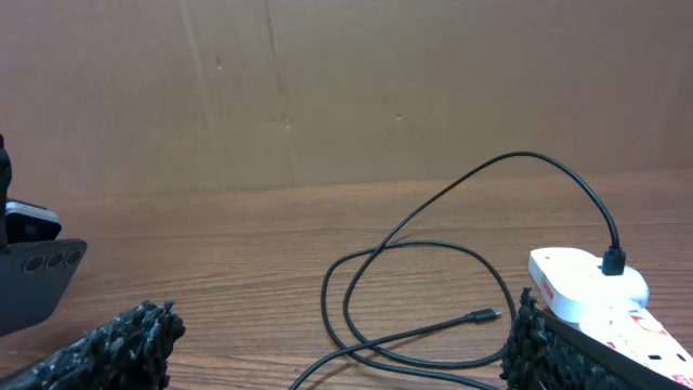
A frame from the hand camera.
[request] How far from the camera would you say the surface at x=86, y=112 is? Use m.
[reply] Its depth is about 0.648 m.
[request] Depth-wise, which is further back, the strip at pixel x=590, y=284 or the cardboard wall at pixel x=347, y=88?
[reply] The cardboard wall, by depth.
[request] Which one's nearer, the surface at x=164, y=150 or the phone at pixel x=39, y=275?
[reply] The phone at pixel x=39, y=275 sits closer.
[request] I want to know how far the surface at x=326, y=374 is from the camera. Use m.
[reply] Close to 0.293 m.
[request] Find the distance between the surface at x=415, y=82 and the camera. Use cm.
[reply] Depth: 56.3 cm.
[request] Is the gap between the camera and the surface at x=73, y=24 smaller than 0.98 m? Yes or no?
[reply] yes
